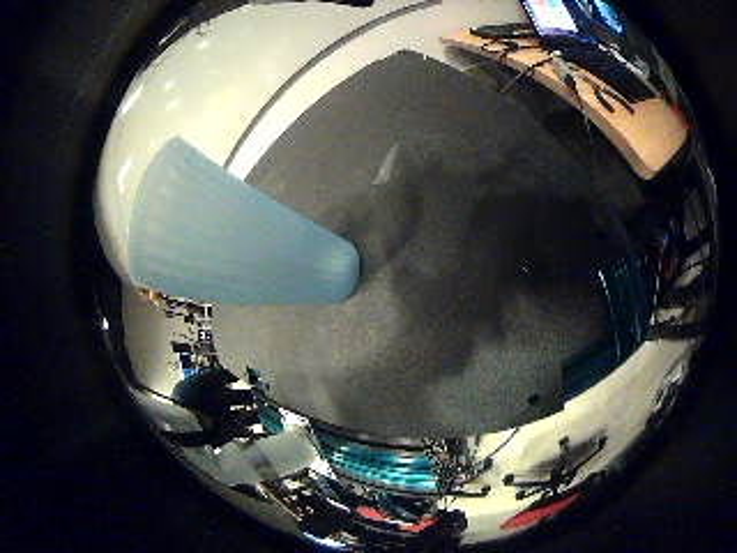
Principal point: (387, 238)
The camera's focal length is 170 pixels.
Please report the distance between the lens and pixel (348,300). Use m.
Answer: It's 0.163 m away.
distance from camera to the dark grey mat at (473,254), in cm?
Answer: Looks like 12.9 cm.
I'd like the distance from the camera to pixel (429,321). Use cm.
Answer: 12.6 cm from the camera.
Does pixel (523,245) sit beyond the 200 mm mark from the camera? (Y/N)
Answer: N.
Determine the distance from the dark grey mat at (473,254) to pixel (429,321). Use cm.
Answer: Somewhere around 6.2 cm.
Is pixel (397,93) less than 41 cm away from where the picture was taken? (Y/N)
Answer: Y.
